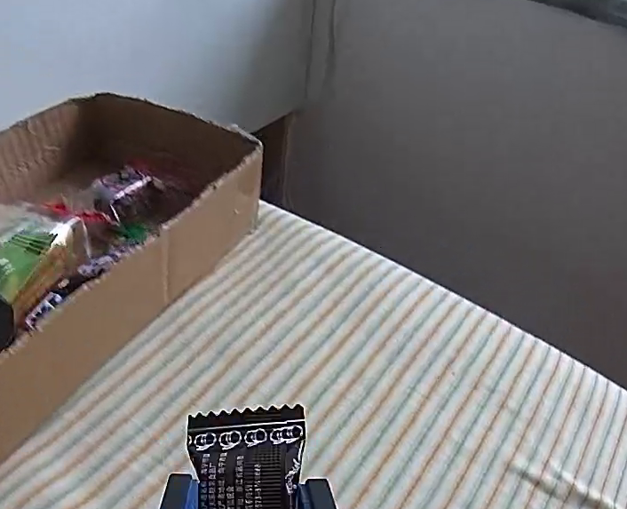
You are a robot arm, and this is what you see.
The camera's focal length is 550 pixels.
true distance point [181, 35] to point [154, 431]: 18.0 inches
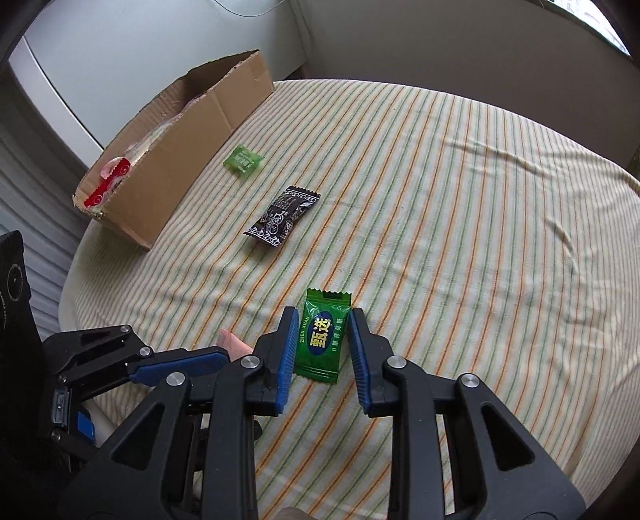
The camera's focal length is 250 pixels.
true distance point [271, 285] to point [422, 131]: 6.7 inches
